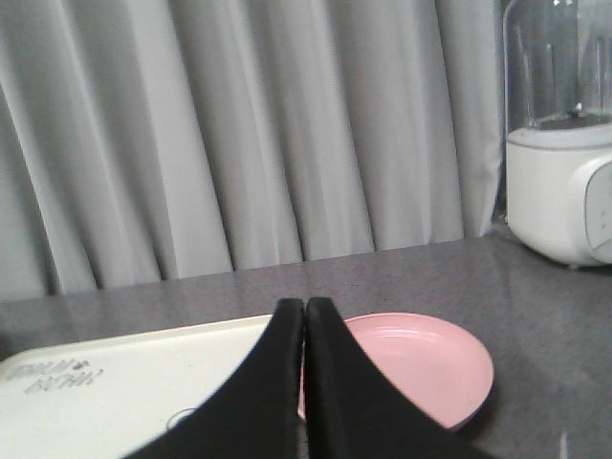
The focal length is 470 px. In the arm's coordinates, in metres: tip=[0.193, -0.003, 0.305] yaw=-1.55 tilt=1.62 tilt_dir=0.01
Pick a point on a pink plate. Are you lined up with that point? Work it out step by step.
Pink plate: at (421, 368)
Spot straight below the gripper: below the picture
Gap right in the picture ≈ 0.075 m
Gap up in the picture ≈ 0.303 m
Picture right, in the arm's axes = (cos(yaw), sin(yaw)) = (cos(-1.55), sin(-1.55)) = (0.021, -1.000)
Picture up, in the arm's axes = (-sin(yaw), cos(yaw)) = (1.000, 0.021)
Move = gap right × picture right + gap up × picture up = 0.075 × (0.021, -1.000) + 0.303 × (1.000, 0.021) = (0.305, -0.069) m
Target = tip + move = (0.193, -0.003) + (0.305, -0.069) = (0.498, -0.072) m
Length of the move = √(0.305² + (-0.069)²) = 0.313 m
Lined up (within 0.02 m)? 0.313 ≥ 0.02, so no
